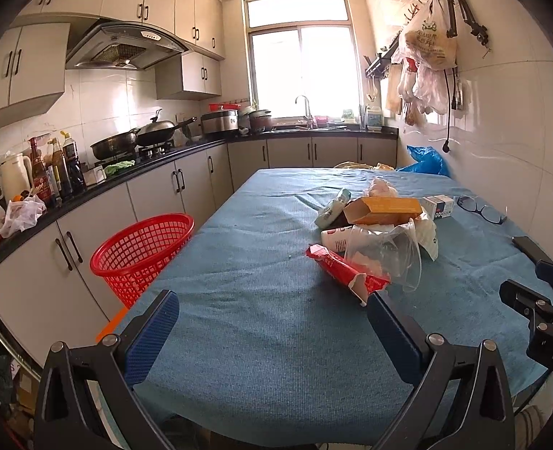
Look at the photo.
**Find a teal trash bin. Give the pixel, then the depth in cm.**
I don't see any teal trash bin in this image.

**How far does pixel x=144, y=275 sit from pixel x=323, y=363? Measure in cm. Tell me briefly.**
Close to 25.5 centimeters.

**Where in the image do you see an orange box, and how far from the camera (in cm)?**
x=388, y=211, 24.3 centimeters

